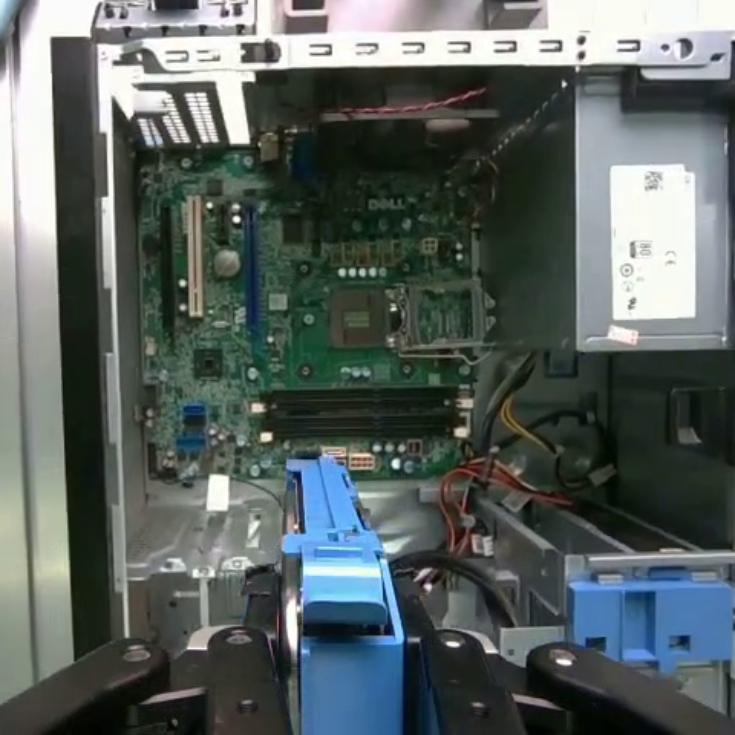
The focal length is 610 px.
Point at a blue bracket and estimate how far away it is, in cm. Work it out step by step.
Position in the image: (663, 623)
Endpoints: (571, 622), (732, 622)
Size in the image = 732 - 571 = 161 px
Real size: about 8.0 cm
Distance = focal length * real size / size in the image = 610 * 8.0 / 161 = 30.3 cm
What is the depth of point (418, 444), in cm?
44.4
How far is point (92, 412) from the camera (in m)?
0.291
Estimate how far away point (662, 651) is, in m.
0.302
